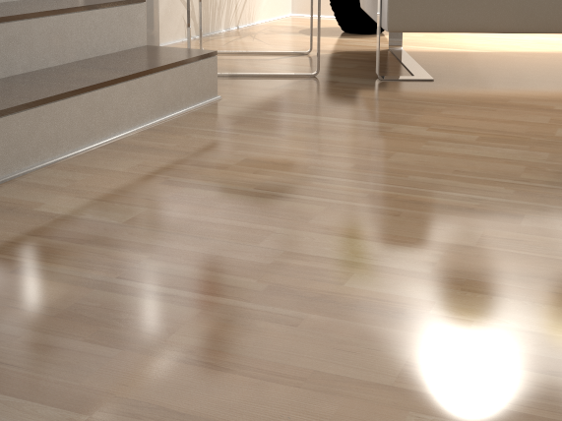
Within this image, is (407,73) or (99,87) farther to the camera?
(407,73)

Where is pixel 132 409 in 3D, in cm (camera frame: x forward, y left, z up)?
(103, 17, -22)

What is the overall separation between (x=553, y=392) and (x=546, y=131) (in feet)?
4.45

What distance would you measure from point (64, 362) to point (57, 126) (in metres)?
0.96

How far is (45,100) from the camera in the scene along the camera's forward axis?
194 centimetres

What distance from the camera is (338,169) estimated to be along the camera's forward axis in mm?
1936

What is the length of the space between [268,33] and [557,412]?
11.0 feet

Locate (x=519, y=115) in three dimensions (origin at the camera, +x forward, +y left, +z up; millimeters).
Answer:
(2458, -693, 273)

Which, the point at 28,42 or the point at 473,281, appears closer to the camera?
the point at 473,281

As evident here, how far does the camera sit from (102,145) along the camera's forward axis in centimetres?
214

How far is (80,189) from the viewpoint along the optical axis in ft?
5.93

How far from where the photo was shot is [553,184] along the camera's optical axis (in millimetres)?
1828

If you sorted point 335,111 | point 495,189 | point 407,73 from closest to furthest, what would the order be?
1. point 495,189
2. point 335,111
3. point 407,73

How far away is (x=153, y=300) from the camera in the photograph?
1.30 m

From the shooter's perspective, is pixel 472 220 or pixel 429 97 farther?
pixel 429 97

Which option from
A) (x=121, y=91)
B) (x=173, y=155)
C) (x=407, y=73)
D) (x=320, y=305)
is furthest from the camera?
(x=407, y=73)

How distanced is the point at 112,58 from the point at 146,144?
17.3 inches

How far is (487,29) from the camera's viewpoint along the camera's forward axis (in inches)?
110

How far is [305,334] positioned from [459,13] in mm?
1847

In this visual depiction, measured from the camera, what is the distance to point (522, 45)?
3.83 m

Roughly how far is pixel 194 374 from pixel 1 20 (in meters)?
1.35

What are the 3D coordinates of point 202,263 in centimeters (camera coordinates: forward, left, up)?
(143, 13, -8)

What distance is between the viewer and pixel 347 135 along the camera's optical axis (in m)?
2.23
